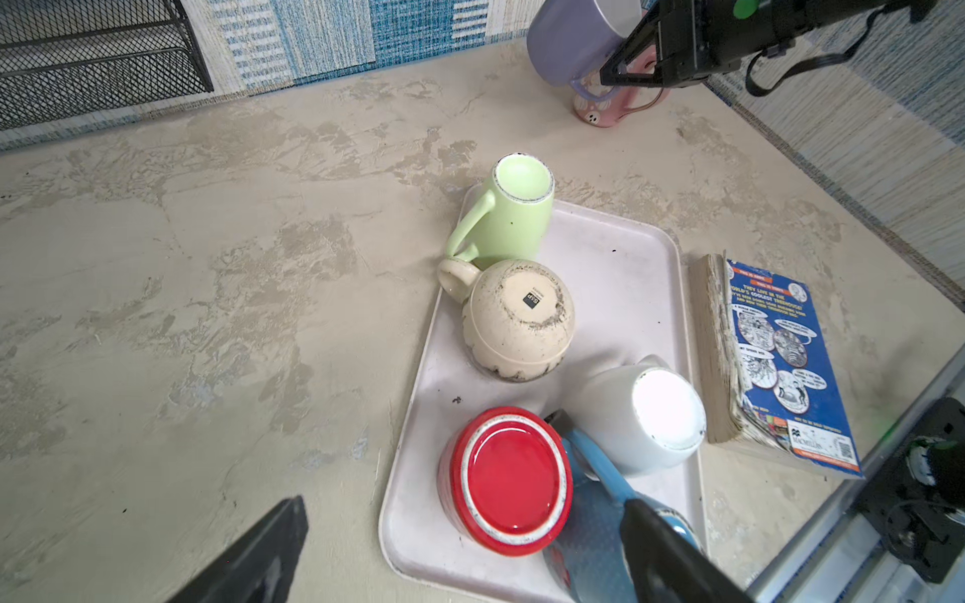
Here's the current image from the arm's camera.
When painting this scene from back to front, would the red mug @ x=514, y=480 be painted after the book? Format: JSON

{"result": "yes"}

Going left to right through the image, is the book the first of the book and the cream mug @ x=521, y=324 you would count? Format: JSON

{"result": "no"}

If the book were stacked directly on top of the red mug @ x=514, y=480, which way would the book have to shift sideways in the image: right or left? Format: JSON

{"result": "left"}

